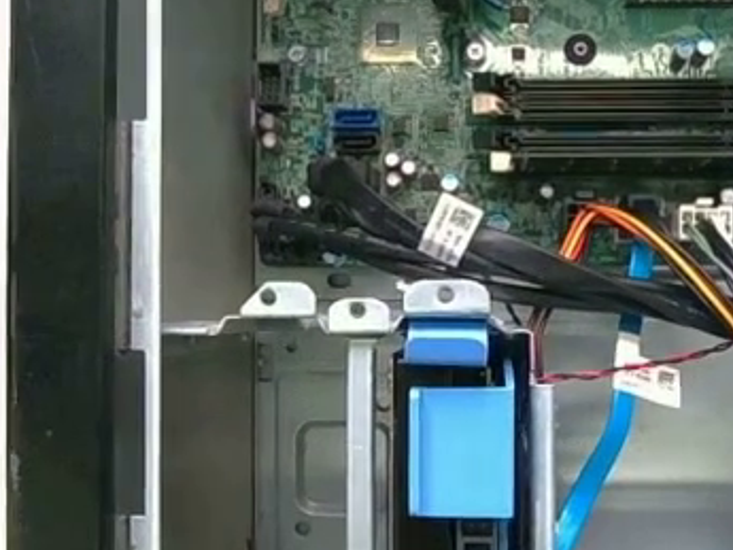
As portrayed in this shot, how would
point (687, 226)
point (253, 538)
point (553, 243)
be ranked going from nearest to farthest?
point (687, 226) → point (553, 243) → point (253, 538)

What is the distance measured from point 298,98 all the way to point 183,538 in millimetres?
161

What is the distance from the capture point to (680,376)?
31.3cm

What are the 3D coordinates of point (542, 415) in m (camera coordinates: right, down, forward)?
(0.038, 0.030, 0.176)

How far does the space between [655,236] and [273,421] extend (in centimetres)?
16.1

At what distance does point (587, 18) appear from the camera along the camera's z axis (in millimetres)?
306

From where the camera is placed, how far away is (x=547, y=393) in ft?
0.58

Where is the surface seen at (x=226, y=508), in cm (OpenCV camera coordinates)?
(-4.7, 7.9, 28.8)

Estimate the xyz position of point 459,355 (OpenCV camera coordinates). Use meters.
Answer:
(0.019, 0.016, 0.166)

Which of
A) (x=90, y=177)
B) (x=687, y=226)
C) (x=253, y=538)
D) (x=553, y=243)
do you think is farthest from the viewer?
(x=253, y=538)

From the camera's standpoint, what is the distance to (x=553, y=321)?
318mm

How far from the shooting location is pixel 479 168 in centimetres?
30.8

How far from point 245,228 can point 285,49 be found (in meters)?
0.07

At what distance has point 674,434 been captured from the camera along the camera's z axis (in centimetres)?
31.3

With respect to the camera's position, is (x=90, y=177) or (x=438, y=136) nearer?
(x=90, y=177)

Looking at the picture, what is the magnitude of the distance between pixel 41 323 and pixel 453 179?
172mm

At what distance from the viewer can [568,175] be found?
29.9 centimetres

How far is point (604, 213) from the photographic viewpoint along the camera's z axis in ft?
0.89

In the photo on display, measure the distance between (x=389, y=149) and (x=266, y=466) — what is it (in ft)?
0.42

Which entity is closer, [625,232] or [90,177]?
[90,177]

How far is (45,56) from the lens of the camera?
0.17m

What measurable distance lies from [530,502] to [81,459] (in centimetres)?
8.9

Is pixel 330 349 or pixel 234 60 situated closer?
pixel 234 60
